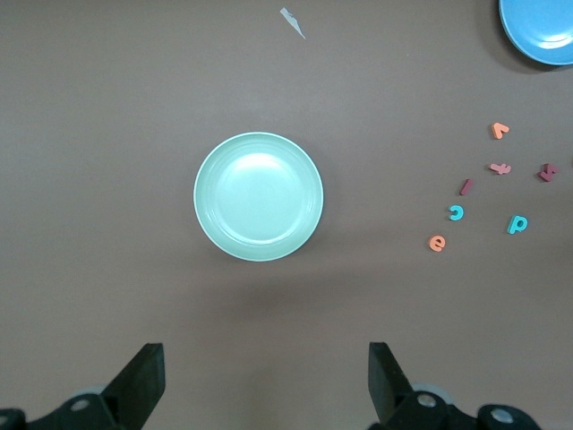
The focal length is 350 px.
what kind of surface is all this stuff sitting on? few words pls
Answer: plain grey-brown flat surface
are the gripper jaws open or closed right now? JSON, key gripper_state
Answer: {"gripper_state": "open"}
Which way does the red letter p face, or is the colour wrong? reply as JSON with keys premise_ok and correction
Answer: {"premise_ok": false, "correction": "the letter p is blue, not red"}
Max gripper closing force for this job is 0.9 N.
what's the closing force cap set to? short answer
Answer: 0.9 N
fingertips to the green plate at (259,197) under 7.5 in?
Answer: Nope.
